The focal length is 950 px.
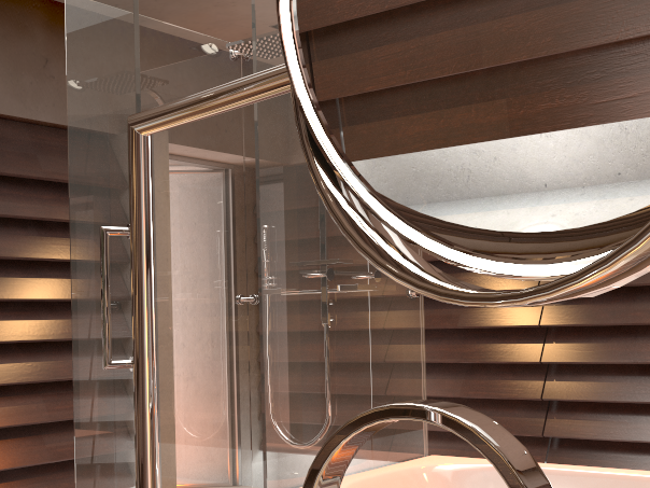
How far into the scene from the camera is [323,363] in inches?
120

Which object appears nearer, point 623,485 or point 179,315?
point 623,485

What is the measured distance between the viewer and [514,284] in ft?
16.4

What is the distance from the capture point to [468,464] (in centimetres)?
327

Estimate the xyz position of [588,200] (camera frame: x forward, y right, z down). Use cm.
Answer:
(29, 8, -1)

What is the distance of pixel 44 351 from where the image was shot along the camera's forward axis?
4548 mm

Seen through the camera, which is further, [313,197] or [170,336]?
[170,336]

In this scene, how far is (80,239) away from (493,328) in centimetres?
262

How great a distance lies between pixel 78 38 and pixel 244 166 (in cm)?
104

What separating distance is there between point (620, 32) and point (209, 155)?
3755 millimetres

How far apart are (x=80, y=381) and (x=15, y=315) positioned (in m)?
1.32

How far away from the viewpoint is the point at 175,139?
3.84 meters

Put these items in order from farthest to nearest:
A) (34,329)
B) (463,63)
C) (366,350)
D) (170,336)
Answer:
(34,329) → (170,336) → (366,350) → (463,63)

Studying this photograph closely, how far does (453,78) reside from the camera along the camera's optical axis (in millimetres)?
310

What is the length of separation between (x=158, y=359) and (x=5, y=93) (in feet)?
5.37

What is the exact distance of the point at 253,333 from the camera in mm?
4057

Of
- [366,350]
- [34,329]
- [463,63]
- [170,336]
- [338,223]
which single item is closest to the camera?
[463,63]

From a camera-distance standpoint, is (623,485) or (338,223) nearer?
(338,223)

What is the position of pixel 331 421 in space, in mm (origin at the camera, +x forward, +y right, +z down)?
(3067, 23, 576)

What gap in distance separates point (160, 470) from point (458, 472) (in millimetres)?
1163

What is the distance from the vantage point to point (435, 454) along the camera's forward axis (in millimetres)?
5258

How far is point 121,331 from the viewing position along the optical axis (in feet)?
9.15

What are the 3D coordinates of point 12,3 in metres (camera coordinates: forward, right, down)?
(4.58, -1.46, -1.12)
